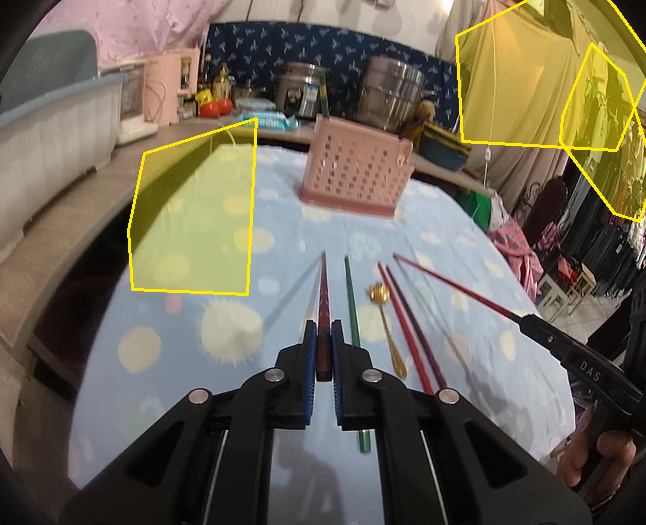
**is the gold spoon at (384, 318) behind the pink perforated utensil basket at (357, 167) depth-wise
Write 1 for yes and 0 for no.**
0

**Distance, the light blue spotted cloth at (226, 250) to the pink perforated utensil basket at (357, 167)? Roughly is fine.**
0.24 m.

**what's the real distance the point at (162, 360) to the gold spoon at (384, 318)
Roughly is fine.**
0.23 m.

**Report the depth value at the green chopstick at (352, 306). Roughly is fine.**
0.27 m.

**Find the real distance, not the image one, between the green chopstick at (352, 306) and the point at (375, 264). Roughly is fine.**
0.09 m.

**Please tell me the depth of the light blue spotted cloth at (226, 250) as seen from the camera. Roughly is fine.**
0.29 m.

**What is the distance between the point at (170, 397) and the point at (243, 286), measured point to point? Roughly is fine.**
0.14 m.

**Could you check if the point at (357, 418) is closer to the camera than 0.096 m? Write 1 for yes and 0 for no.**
1

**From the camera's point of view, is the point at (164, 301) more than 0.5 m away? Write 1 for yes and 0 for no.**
0

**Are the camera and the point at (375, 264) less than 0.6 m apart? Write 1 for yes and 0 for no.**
1

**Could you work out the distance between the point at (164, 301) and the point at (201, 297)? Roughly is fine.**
0.04 m.

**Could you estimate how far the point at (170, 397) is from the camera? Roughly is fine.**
0.15 m.

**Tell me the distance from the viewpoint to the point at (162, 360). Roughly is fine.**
0.17 m.

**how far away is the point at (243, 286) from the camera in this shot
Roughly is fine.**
0.25 m.

